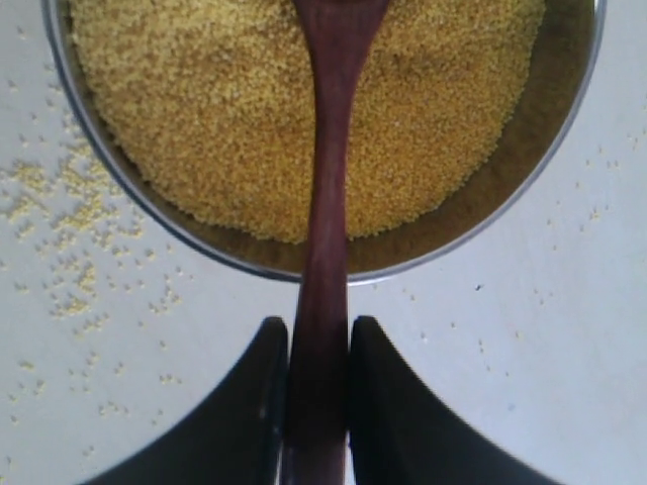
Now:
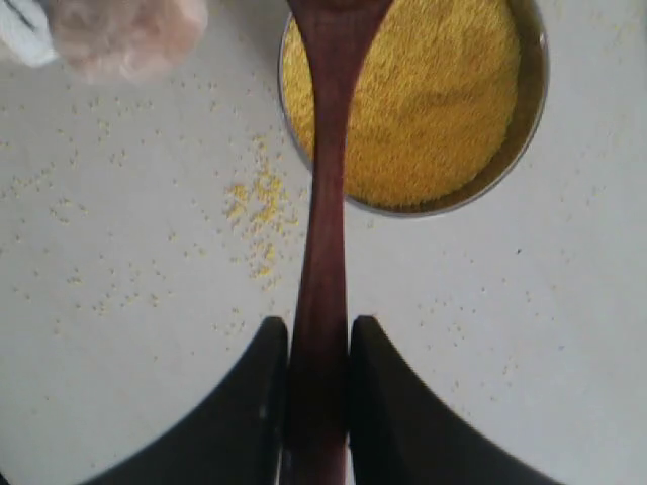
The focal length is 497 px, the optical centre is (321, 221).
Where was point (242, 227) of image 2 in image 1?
[36, 236]
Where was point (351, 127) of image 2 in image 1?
[226, 99]
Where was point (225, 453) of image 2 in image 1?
on the gripper
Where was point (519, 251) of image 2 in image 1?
[479, 287]
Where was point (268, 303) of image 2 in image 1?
[85, 355]
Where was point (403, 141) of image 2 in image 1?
hidden
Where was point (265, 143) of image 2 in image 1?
hidden
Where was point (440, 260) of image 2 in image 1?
[365, 297]
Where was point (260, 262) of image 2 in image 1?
[70, 292]
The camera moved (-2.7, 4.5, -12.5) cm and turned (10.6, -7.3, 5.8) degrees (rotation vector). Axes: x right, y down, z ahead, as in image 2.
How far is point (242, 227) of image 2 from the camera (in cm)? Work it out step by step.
Match in image 1: (36, 236)
Lens distortion: small
Without the rotation = (36, 236) rotated by (-10.6, 7.3, -5.8) degrees = (116, 351)
Shift in x = 116 − 242 = -126 px
Pixels from centre = 116 − 321 = -205 px
Depth = (focal length × move right − pixels from centre × move ahead) / shift = (497 × (-2.7) − (-205) × (-12.5)) / (-126) = (-1341.9 − 2562.5) / (-126) = -3904.4 / (-126) = 31.0 cm
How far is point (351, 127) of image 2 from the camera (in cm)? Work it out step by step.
Match in image 1: (226, 99)
Lens distortion: small
Without the rotation = (226, 99) rotated by (-10.6, 7.3, -5.8) degrees = (285, 201)
Shift in y = 201 − 127 = 74 px
Pixels from centre = 201 − 221 = -20 px
Depth = (focal length × move down − pixels from centre × move ahead) / shift = (497 × 4.5 − (-20) × (-12.5)) / 74 = (2236.5 − 250) / 74 = 1986.5 / 74 = 26.8 cm
